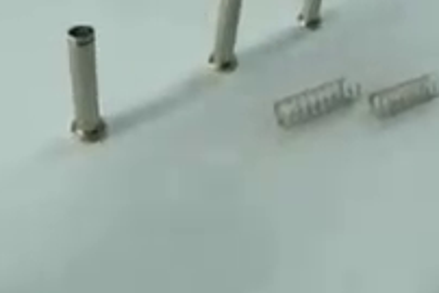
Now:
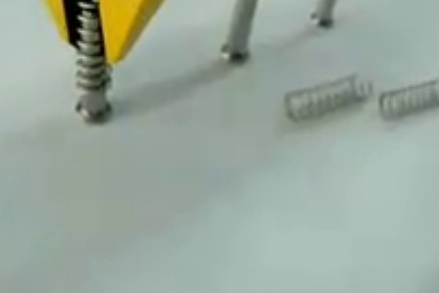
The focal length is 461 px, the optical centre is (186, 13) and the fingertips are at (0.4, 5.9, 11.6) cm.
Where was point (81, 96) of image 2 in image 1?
[76, 115]
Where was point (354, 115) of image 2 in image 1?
[345, 117]
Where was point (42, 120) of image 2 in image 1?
[38, 143]
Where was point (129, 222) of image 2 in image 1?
[126, 237]
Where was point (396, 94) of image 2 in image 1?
[387, 93]
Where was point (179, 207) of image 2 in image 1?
[174, 219]
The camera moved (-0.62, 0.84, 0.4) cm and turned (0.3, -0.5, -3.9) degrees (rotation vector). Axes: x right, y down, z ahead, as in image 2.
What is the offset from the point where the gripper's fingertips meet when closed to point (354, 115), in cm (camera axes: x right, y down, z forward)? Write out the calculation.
Same point in image 1: (345, 117)
Lens distortion: too large to triangulate
Depth: about 23.1 cm
Right of the camera: about 9.0 cm
Down from the camera: about 5.5 cm
Offset = (right, down, depth) - fingertips = (9.0, 5.5, 23.1) - (0.4, 5.9, 11.6) = (8.6, -0.4, 11.5) cm
Would the fingertips close on that exact spot? no
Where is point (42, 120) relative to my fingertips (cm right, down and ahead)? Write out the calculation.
Same point in image 1: (38, 143)
Lens distortion: too large to triangulate
Depth: about 20.0 cm
Right of the camera: about -6.6 cm
Down from the camera: about 4.9 cm
Offset = (right, down, depth) - fingertips = (-6.6, 4.9, 20.0) - (0.4, 5.9, 11.6) = (-7.0, -1.0, 8.4) cm
Would the fingertips close on that exact spot? no
